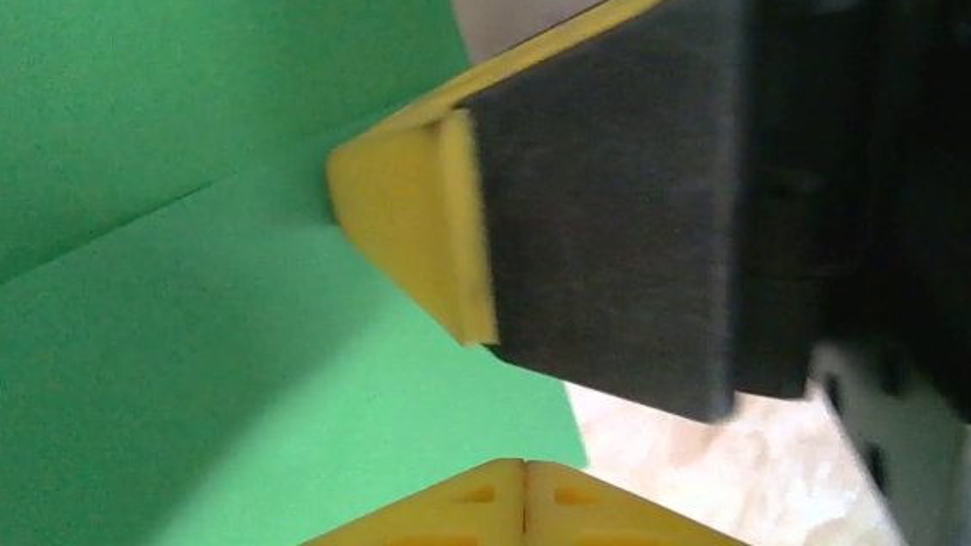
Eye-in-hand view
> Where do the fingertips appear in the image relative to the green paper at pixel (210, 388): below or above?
below
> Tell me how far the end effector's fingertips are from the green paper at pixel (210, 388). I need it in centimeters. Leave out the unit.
5.2
